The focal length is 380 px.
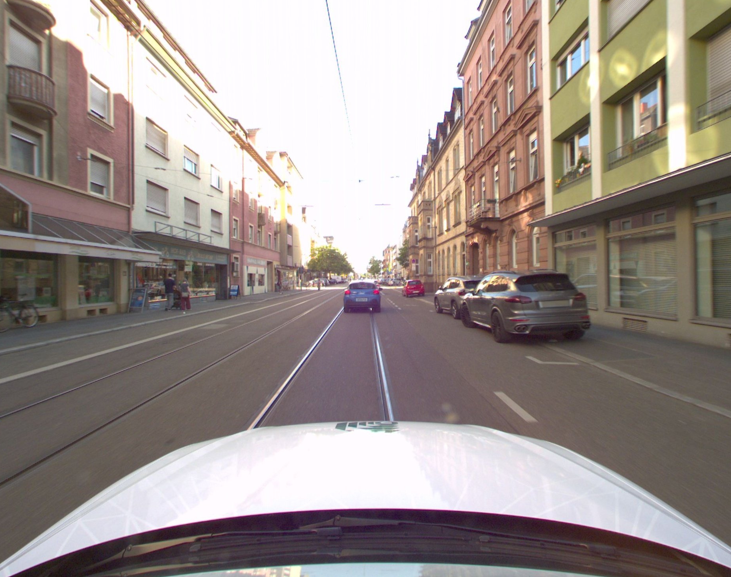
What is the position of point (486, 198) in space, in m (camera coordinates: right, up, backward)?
(6.88, 5.10, -21.80)

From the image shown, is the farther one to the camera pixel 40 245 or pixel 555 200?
pixel 555 200

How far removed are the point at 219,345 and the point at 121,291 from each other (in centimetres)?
1127

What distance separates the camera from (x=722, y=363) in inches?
250

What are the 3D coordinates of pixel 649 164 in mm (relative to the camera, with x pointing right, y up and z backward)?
(6819, 2947, -9185)

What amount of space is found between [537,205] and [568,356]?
950 centimetres

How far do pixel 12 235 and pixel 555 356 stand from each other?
44.8 feet

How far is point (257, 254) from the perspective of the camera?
3838cm

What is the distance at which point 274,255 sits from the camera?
45.6 m

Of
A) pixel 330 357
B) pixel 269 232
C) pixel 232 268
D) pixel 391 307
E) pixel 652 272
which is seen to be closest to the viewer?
pixel 330 357

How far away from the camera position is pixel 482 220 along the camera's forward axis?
759 inches

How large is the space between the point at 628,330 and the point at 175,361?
10741mm

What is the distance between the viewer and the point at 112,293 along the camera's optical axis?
17121mm

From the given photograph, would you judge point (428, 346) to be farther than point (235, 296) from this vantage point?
No

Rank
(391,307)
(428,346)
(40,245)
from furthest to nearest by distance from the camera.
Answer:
(391,307)
(40,245)
(428,346)

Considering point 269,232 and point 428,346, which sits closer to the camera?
point 428,346

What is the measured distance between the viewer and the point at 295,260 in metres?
54.8

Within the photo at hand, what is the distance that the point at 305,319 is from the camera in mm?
14659

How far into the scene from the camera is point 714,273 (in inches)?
323

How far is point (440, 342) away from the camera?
9.16 meters

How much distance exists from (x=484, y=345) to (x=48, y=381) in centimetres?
809

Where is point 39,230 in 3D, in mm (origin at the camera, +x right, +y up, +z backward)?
(-9974, 1768, -11490)

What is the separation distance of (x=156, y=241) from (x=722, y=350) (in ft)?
71.8
